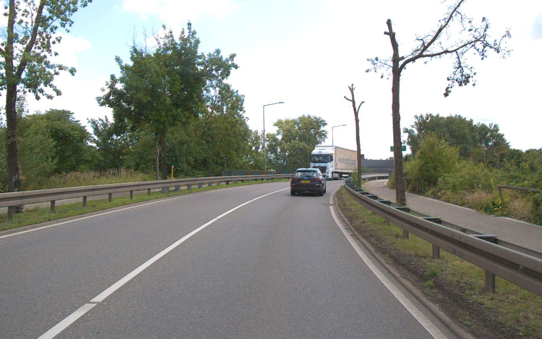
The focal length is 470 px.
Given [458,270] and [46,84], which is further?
[46,84]

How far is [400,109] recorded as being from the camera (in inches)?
499

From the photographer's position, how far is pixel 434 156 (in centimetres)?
2210

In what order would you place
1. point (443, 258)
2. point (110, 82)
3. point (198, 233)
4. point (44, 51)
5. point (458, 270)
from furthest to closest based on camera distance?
point (110, 82) > point (44, 51) > point (198, 233) > point (443, 258) > point (458, 270)

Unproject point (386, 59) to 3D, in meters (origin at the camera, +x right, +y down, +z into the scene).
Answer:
(3.17, -2.88, 12.91)

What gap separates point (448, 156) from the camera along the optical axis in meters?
21.6

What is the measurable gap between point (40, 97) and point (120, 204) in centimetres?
537

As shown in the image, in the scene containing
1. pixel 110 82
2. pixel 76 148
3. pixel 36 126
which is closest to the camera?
pixel 110 82

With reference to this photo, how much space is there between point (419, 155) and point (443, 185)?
131 inches

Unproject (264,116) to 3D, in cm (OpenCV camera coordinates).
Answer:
(-84, -602, 5590)

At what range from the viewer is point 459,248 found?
576cm

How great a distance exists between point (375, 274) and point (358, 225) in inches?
194

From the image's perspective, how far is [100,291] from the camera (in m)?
5.84

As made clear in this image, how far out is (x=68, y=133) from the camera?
99.8ft

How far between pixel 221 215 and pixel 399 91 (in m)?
6.48

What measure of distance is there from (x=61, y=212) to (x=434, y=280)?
11.5 m

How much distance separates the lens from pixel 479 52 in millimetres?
12068

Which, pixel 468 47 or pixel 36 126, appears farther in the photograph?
pixel 36 126

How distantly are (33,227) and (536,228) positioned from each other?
1151cm

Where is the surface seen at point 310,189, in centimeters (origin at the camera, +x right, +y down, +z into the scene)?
(205, 97, 2416)

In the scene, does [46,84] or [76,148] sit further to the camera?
[76,148]

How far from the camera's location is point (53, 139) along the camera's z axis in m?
30.0

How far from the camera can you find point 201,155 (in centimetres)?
3985
